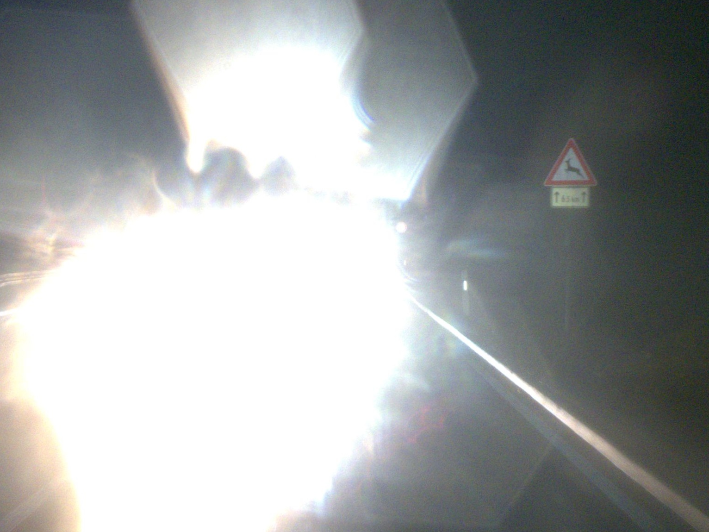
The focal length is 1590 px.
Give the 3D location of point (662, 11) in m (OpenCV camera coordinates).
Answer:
(5.65, -4.63, 29.07)

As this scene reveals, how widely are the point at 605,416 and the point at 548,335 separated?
11.3 m

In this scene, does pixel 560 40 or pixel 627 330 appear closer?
pixel 627 330

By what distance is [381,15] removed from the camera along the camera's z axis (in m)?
44.3

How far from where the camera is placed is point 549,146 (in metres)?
24.4

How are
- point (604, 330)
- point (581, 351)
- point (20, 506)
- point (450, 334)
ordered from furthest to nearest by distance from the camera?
point (450, 334) → point (604, 330) → point (581, 351) → point (20, 506)

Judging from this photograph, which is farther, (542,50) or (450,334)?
(450,334)

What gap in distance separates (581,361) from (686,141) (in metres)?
7.16

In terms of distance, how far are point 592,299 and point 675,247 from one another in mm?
2801

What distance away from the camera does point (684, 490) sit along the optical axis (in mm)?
9526

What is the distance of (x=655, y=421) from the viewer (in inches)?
587

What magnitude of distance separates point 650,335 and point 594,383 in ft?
12.9

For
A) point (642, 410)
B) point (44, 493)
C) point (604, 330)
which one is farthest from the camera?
point (604, 330)

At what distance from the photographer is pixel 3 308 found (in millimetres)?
35223

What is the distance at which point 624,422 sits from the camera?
43.7 feet

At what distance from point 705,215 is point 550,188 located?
339 cm

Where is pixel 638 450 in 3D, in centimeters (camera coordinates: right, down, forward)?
(204, 132, 1138)

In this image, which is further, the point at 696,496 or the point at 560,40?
the point at 560,40

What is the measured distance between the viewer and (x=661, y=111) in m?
29.5

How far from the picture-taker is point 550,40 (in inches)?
953

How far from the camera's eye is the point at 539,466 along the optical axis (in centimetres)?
2440

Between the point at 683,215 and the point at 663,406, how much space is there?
11.3m

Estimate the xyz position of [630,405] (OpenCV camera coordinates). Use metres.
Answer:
(2.76, 1.39, 15.87)
